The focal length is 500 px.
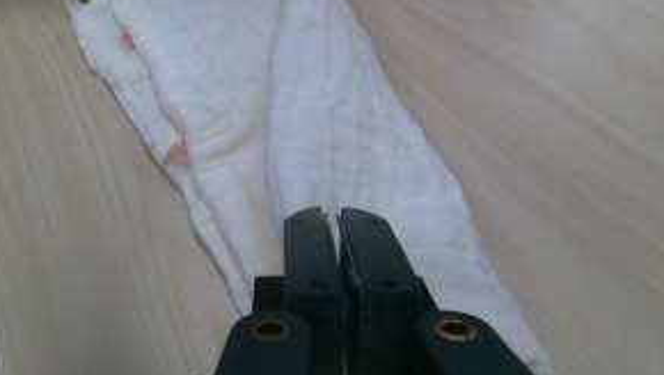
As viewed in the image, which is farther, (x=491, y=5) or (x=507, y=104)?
(x=491, y=5)

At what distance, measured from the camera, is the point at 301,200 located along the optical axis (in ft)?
0.509

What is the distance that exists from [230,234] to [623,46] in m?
0.177

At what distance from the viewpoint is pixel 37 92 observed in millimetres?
235

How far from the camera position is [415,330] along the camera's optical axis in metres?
0.070

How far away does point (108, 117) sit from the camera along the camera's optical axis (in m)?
0.219

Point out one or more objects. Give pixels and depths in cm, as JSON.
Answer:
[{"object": "cloth", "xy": [282, 92], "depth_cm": 18.8}]

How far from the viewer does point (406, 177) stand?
174 millimetres

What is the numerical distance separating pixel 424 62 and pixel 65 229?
162 mm

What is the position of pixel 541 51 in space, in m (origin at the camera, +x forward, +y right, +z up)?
(0.220, 0.087, 0.056)

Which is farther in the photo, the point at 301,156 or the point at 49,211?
the point at 49,211

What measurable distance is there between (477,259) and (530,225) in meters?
0.029

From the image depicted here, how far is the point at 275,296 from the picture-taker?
0.083 m

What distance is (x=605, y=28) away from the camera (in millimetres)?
226

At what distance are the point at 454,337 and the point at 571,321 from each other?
0.097 meters

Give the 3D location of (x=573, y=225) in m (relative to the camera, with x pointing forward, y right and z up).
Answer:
(0.168, 0.078, -0.013)

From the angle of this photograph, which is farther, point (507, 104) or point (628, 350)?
point (507, 104)

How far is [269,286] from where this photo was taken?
0.085 m
